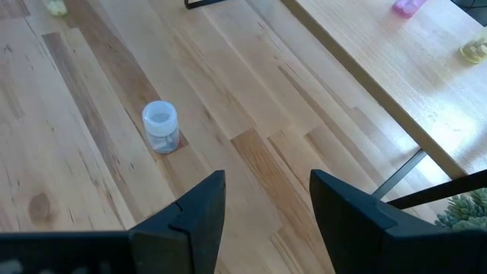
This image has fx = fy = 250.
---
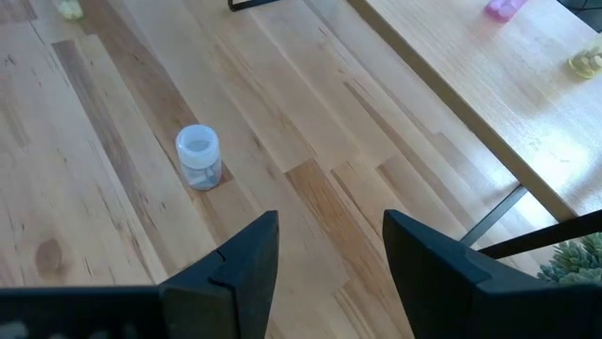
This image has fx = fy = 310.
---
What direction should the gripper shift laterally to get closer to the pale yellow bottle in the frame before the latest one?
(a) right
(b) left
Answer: a
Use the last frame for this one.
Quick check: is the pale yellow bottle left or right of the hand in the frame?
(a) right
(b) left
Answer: a
